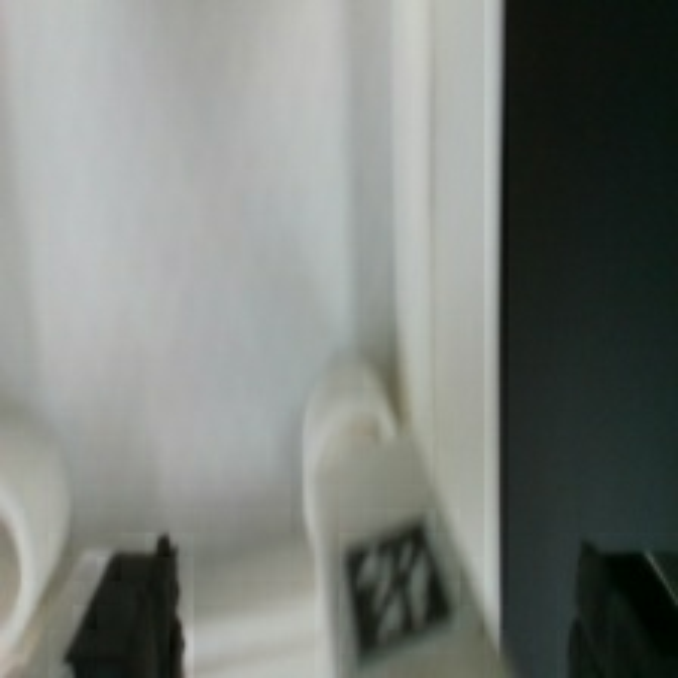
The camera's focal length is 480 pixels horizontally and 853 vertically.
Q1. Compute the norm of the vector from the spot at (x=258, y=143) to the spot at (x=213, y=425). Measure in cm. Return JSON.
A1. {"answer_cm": 5.8}

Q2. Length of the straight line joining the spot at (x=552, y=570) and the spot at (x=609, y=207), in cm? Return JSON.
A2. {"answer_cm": 8.5}

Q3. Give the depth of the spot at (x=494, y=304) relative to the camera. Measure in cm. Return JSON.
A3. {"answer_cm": 15.0}

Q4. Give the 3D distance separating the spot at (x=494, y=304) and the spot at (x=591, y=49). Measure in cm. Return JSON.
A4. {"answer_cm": 6.8}

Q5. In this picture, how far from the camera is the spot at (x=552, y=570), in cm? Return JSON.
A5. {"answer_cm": 19.9}

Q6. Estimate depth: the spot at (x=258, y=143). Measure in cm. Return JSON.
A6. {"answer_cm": 16.1}

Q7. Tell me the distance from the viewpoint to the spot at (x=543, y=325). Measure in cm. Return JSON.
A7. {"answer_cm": 18.4}

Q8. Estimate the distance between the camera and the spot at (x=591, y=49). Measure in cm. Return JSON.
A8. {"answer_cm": 17.0}

